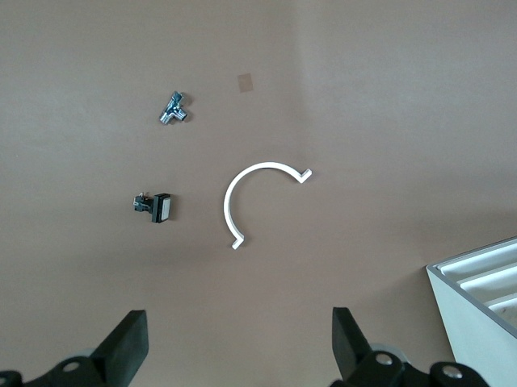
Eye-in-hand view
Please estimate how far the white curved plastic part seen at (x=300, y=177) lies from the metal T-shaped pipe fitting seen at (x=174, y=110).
roughly 9.8 inches

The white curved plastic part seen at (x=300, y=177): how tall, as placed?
roughly 0.9 inches

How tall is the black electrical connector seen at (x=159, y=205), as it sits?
roughly 1.2 inches

